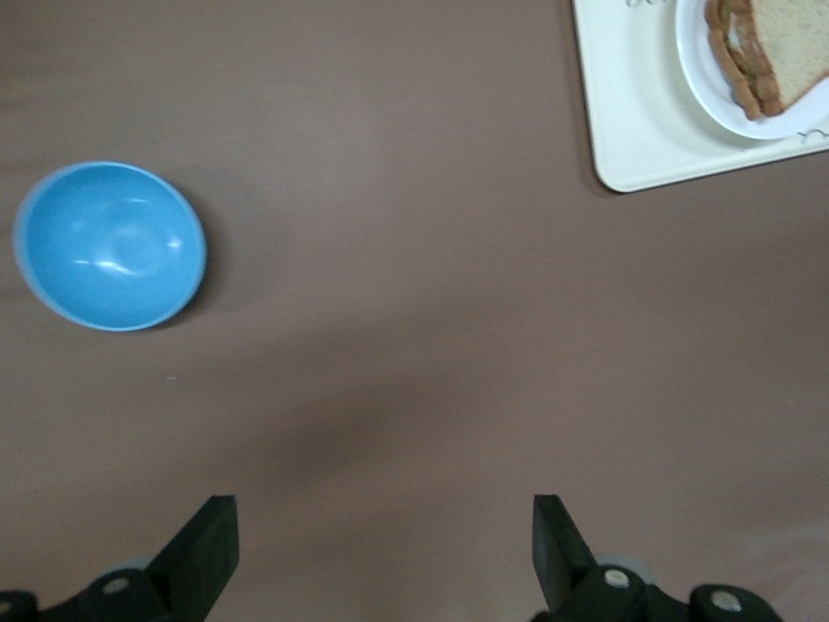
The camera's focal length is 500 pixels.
Query: Before grasping the blue bowl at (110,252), what lateral and vertical alignment move is needed? [cm]
Result: About 25.8 centimetres to the left and 9.5 centimetres up.
Query: Depth reading at the blue bowl? [cm]
Result: That's 43.3 centimetres.
